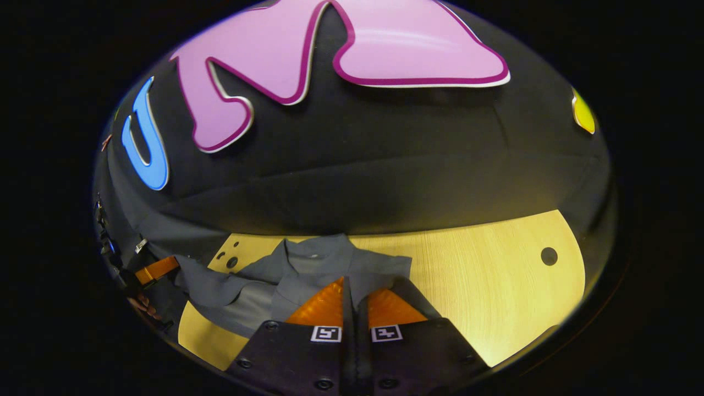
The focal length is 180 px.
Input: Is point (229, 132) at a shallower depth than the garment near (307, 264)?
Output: yes
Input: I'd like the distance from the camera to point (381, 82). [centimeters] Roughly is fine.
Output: The camera is separated from point (381, 82) by 12 centimeters.
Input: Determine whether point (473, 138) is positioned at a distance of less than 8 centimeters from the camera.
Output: no
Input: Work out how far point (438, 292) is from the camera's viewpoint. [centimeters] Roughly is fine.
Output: Looking through the camera, point (438, 292) is about 25 centimeters away.
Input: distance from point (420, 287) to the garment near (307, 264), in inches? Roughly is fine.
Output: Going straight from point (420, 287) to the garment near (307, 264) covers 10 inches.
